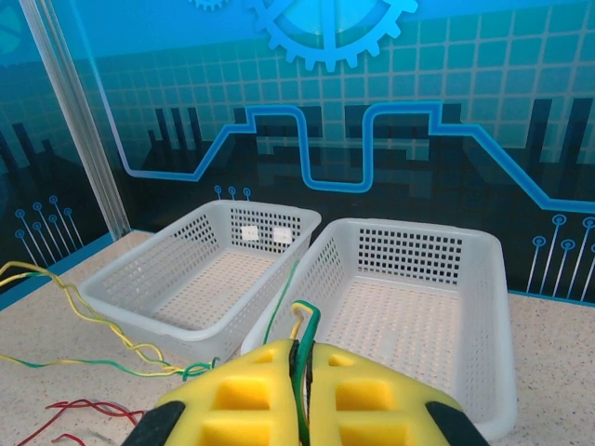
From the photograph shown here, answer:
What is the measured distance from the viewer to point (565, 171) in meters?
0.49

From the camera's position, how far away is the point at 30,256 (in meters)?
0.78

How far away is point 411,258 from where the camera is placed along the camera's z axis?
1.976 ft

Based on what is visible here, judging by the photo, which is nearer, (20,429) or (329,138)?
(20,429)

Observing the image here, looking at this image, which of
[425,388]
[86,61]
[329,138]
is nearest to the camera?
[425,388]

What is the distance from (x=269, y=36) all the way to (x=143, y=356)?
531 mm

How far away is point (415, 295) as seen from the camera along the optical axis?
58.9 centimetres

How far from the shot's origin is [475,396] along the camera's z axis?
372mm

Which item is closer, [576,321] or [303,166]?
[576,321]

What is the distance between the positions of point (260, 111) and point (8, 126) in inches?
20.28

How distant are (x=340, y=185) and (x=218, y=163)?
26.3 centimetres

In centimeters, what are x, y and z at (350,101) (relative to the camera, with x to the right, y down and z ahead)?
(8.1, -19.9, 57.7)

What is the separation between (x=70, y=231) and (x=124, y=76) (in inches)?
15.18

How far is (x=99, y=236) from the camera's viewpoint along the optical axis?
0.93 metres

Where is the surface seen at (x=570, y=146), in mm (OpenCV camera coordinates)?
(361, -107, 479)

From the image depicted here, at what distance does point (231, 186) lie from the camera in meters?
0.76

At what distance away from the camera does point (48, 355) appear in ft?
1.82
